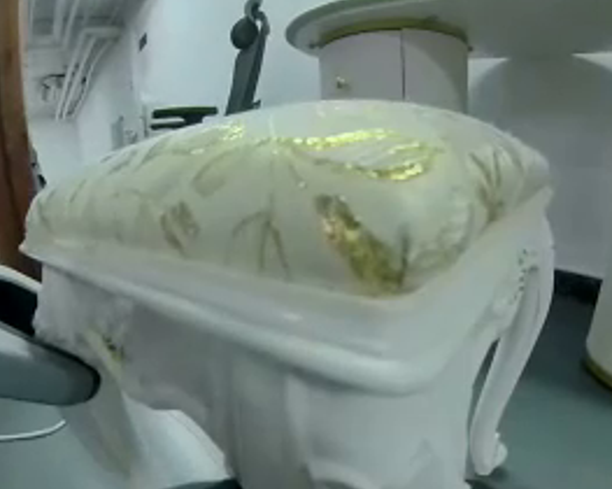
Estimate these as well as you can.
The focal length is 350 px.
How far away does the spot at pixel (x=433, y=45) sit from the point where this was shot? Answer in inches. 32.1
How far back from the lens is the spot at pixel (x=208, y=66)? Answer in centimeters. 245.3
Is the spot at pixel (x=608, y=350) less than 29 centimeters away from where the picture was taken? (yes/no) No.
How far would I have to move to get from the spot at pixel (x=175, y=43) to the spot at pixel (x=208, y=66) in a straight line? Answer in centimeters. 68.4
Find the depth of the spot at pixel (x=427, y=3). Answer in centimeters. 75.3
